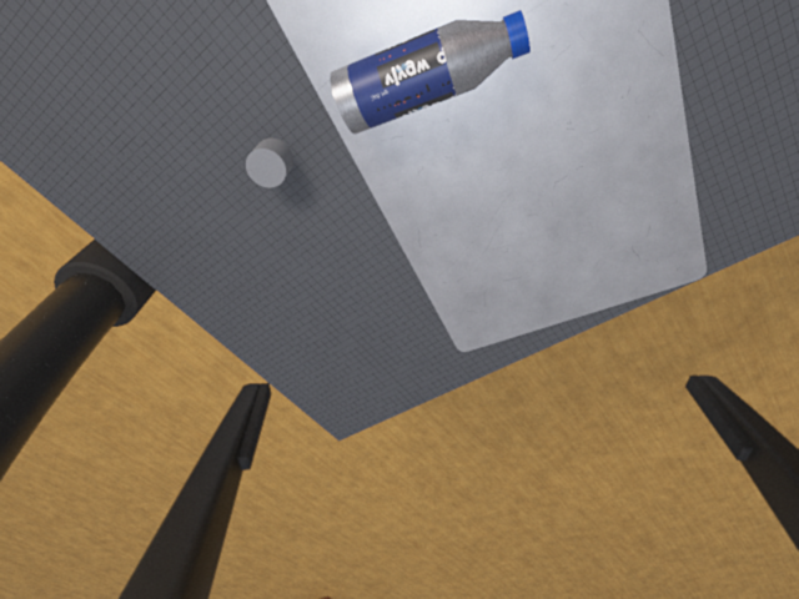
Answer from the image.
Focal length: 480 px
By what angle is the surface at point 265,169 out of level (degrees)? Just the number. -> 0
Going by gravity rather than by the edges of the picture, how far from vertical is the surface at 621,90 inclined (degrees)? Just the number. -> 90
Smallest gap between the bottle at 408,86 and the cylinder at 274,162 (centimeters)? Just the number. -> 7
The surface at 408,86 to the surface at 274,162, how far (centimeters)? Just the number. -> 14
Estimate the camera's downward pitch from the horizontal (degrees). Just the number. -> 54
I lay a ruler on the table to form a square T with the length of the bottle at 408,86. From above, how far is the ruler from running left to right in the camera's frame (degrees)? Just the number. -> 65
